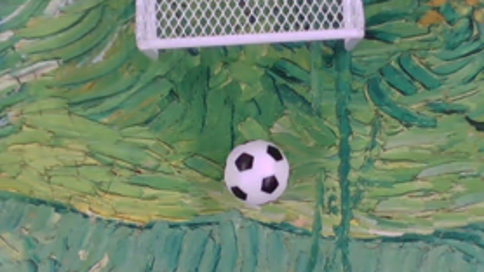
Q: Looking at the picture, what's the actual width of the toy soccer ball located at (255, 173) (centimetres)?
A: 3cm wide.
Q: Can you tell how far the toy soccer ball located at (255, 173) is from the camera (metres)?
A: About 0.41m.
